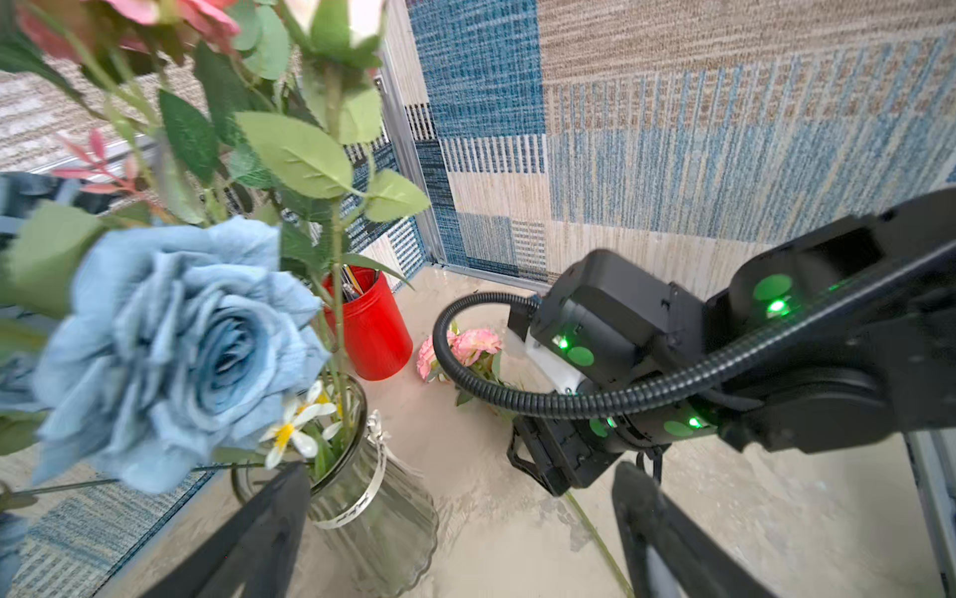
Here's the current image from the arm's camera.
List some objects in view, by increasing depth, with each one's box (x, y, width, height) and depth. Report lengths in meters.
blue artificial rose: [33, 217, 296, 275]; 0.111 m
white yellow flower: [260, 398, 76, 71]; 0.182 m
white yellow flower: [307, 379, 36, 40]; 0.193 m
clear glass vase: [232, 378, 207, 219]; 0.283 m
pink artificial flower: [452, 329, 49, 37]; 0.466 m
pink artificial flower: [417, 330, 39, 51]; 0.490 m
red cup: [324, 267, 89, 114]; 0.504 m

